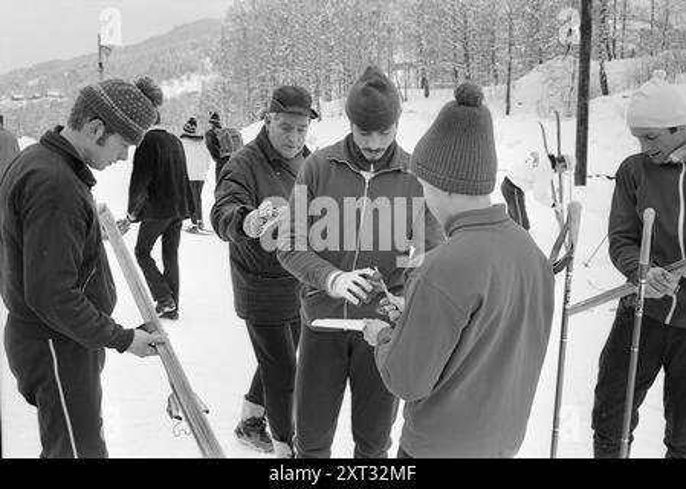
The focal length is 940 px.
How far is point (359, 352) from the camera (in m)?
3.81
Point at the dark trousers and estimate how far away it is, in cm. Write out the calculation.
Location: (330, 391)
Edge pixels: (323, 332), (356, 457)
Span in pixels = √((356 - 323)² + (457 - 332)²) = 129 px
Real span ≈ 53.3 cm
Distance = focal length × real span / span in pixels = 940 × 53.3 / 129 = 388.4 cm
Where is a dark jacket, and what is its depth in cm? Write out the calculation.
Location: (471, 340)
Edge pixels: (446, 456), (498, 205)
Span in pixels = √((498 - 446)² + (456 - 205)²) = 256 px
Real span ≈ 78.5 cm
Distance = focal length × real span / span in pixels = 940 × 78.5 / 256 = 288.2 cm
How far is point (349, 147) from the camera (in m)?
3.77
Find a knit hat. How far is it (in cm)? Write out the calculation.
Location: (459, 147)
Edge pixels: (451, 193), (471, 83)
Span in pixels = √((471 - 451)² + (193 - 83)²) = 112 px
Real span ≈ 34.3 cm
Distance = focal length × real span / span in pixels = 940 × 34.3 / 112 = 287.9 cm
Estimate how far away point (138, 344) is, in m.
3.45
